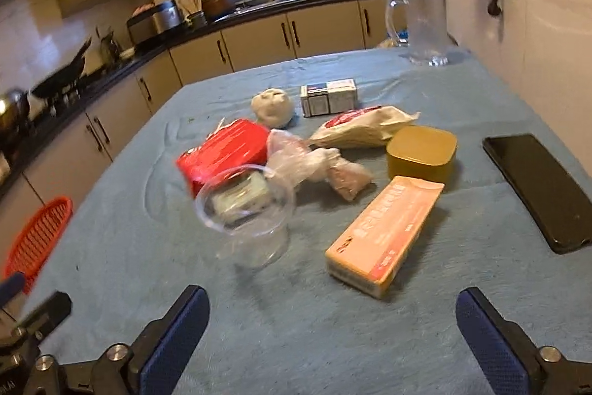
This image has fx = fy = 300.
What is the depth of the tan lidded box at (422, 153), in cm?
28.7
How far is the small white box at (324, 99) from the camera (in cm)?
40.7
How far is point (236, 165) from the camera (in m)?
0.300
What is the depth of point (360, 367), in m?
0.168
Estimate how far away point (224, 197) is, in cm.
28.8
